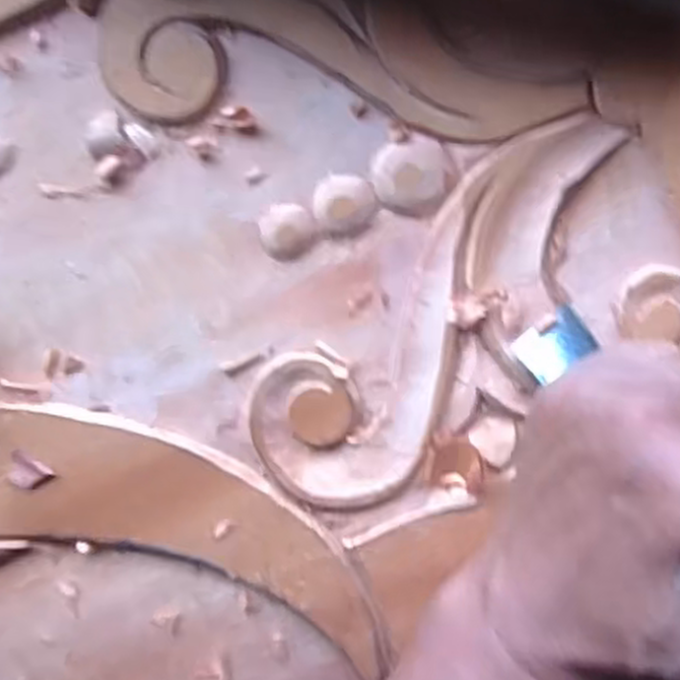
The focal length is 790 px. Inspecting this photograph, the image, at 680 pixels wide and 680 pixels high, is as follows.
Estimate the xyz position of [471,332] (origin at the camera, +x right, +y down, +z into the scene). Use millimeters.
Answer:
(50, -3, 293)

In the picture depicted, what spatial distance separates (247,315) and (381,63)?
0.108 metres

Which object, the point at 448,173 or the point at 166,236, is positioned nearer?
the point at 448,173

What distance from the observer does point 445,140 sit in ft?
0.909

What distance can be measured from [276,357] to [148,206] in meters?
0.075

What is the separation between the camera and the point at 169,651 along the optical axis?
0.351 meters

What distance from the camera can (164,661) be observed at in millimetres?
353

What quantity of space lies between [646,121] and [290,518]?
0.663ft

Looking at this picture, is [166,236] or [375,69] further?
[166,236]

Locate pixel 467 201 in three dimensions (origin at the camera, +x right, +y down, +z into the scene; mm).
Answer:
(47, -51, 280)

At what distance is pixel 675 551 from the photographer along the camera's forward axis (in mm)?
214

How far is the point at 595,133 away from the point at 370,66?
0.280 feet

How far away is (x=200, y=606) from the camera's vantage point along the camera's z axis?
0.344 m

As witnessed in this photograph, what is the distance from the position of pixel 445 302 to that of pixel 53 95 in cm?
16.6

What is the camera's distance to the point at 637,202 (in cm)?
27.1

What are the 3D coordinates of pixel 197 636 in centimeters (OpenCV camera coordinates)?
(-5.4, 11.5, 34.7)

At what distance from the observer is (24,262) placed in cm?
32.3

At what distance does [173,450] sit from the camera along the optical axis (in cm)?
32.4

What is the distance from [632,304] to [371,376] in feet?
0.334

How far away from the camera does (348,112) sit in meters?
0.283
